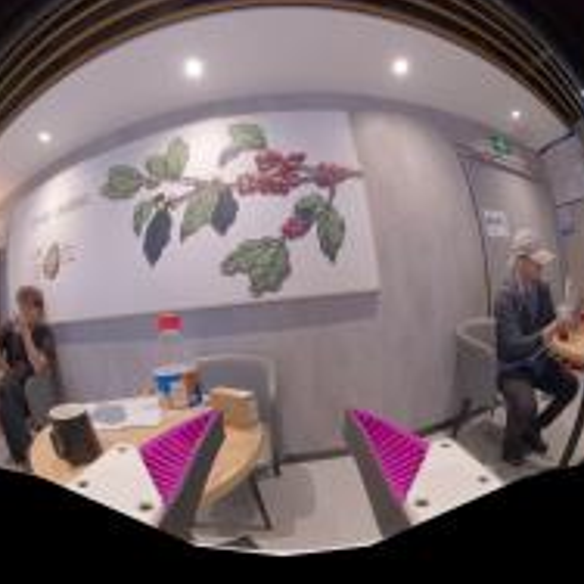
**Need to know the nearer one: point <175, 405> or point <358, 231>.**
Point <175, 405>.

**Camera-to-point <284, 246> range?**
148 cm.

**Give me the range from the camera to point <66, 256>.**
141 cm.

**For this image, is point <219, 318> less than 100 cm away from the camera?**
No.

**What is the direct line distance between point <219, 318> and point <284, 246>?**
54 cm.

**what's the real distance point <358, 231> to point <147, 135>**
158 cm.

